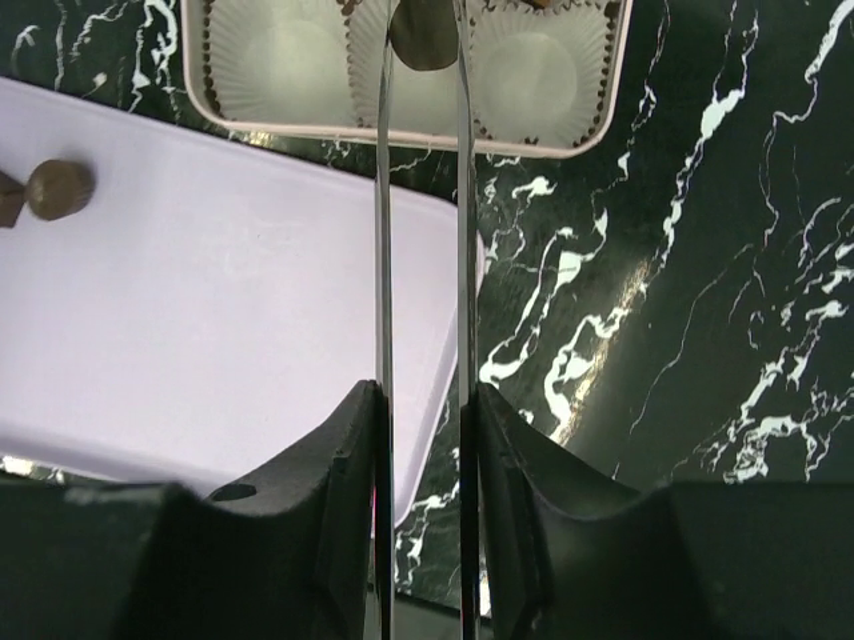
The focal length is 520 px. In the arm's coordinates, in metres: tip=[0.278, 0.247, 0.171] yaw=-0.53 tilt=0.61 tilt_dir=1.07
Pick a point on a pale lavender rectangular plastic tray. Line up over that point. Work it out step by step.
Pale lavender rectangular plastic tray: pixel (188, 319)
Spot straight below the gripper: (435, 289)
Error right in the image ≈ -0.145 m
Error up in the image ≈ -0.016 m
Image right, in the arm's axes = (cos(yaw), sin(yaw)) = (cos(-0.53), sin(-0.53)) = (0.863, -0.506)
Image up, in the arm's axes = (-sin(yaw), cos(yaw)) = (0.506, 0.863)
Move = error right * image right + error up * image up = -0.145 * (0.863, -0.506) + (-0.016) * (0.506, 0.863) = (-0.133, 0.060) m
Goal = tip + move = (0.278, 0.247) + (-0.133, 0.060) = (0.145, 0.307) m
Distance to move = sqrt((-0.133)^2 + 0.060^2) = 0.146 m
Lined up already (within 0.02 m)? 0.146 >= 0.02, so no
